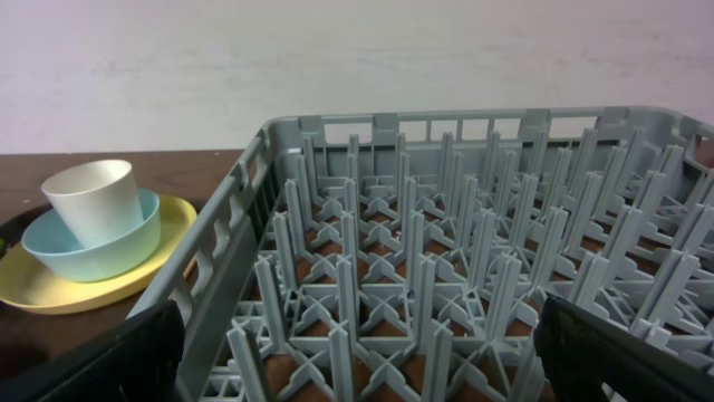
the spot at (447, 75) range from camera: 55.2 cm
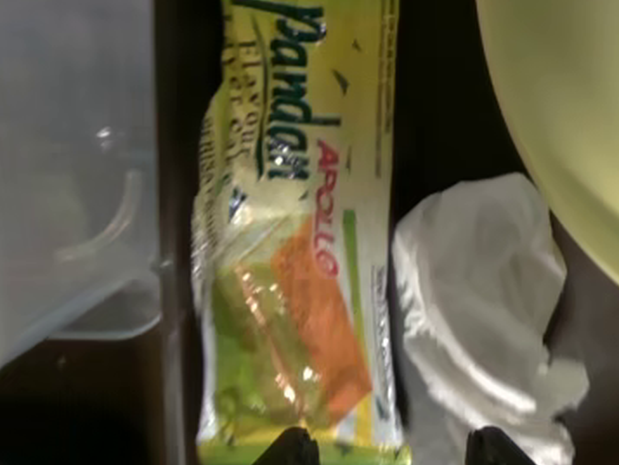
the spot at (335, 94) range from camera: 13.2 cm
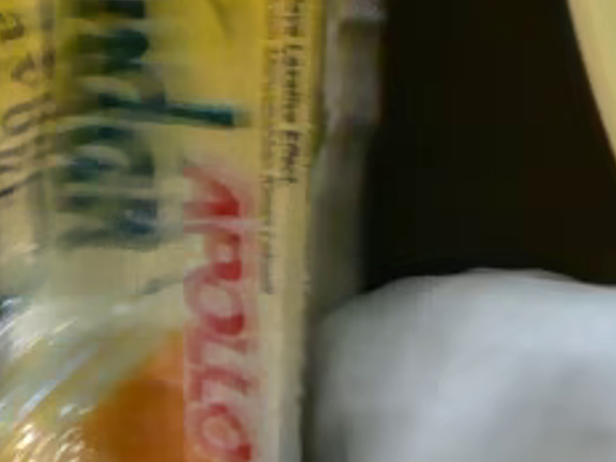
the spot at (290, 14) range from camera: 8.2 cm
